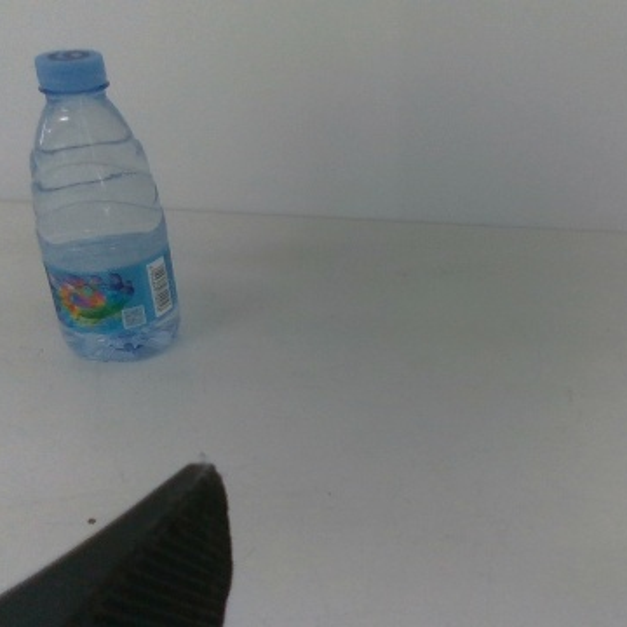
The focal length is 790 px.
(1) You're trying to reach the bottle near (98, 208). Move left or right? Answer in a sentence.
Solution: To reach the bottle near (98, 208), the hand has to go left.
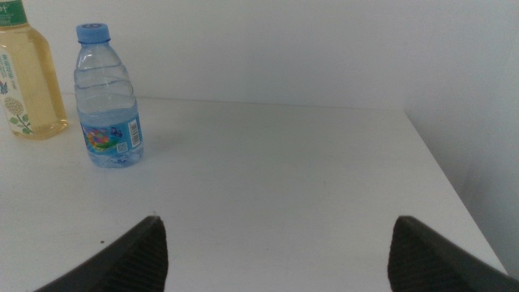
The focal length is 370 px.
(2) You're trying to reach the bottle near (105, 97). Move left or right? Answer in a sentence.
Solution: To reach the bottle near (105, 97), the hand has to go left.
